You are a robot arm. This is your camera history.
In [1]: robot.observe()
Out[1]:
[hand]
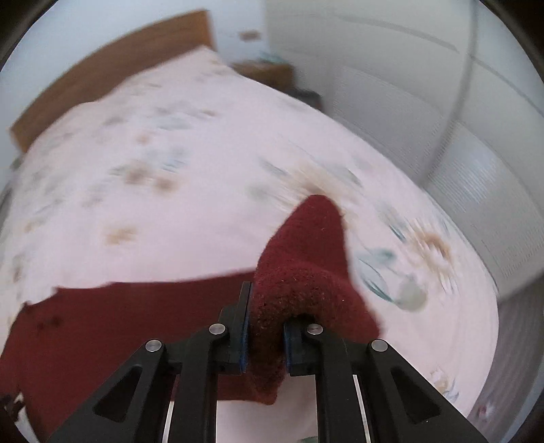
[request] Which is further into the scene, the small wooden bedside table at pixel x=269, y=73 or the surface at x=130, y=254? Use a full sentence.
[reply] Between the surface at x=130, y=254 and the small wooden bedside table at pixel x=269, y=73, the one that lies farther from the camera is the small wooden bedside table at pixel x=269, y=73.
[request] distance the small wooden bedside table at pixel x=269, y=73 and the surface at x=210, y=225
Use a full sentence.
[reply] Measured point to point, the small wooden bedside table at pixel x=269, y=73 and the surface at x=210, y=225 are 1.433 m apart.
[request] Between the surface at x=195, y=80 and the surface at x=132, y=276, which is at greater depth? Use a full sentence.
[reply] Between the surface at x=195, y=80 and the surface at x=132, y=276, the greater distance from the camera belongs to the surface at x=195, y=80.
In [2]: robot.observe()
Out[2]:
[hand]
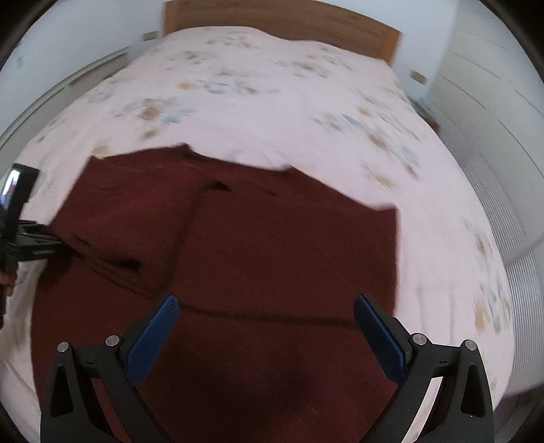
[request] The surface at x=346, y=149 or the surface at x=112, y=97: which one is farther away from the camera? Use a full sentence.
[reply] Comparing the surface at x=346, y=149 with the surface at x=112, y=97, the object at greater depth is the surface at x=112, y=97.
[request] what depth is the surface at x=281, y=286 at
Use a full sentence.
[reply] Relative to the camera, the surface at x=281, y=286 sits at a depth of 0.215 m.
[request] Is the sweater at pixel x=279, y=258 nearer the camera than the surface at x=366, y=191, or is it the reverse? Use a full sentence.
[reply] In the comparison between the sweater at pixel x=279, y=258 and the surface at x=366, y=191, the closer to the camera is the sweater at pixel x=279, y=258.
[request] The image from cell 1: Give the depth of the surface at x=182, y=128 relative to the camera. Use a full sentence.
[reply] Looking through the camera, the surface at x=182, y=128 is about 0.477 m away.
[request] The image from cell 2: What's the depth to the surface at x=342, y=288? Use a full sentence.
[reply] The depth of the surface at x=342, y=288 is 0.215 m.
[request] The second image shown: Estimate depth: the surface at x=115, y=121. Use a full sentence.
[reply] From where the picture was taken, the surface at x=115, y=121 is about 0.365 m away.
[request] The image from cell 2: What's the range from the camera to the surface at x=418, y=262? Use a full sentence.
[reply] The distance between the lens and the surface at x=418, y=262 is 0.260 m.
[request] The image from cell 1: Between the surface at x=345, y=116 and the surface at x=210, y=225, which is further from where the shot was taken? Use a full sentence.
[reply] Comparing how far the surface at x=210, y=225 and the surface at x=345, y=116 are from the camera, the farther is the surface at x=345, y=116.
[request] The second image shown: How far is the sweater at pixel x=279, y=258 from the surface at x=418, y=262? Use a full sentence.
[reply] Between the sweater at pixel x=279, y=258 and the surface at x=418, y=262, the distance is 0.223 m.
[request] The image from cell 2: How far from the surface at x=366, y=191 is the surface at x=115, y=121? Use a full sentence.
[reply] The straight-line distance between the surface at x=115, y=121 and the surface at x=366, y=191 is 0.586 m.
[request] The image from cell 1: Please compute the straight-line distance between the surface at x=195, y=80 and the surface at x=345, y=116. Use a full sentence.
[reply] Measured in 3D, the distance from the surface at x=195, y=80 to the surface at x=345, y=116 is 0.877 m.
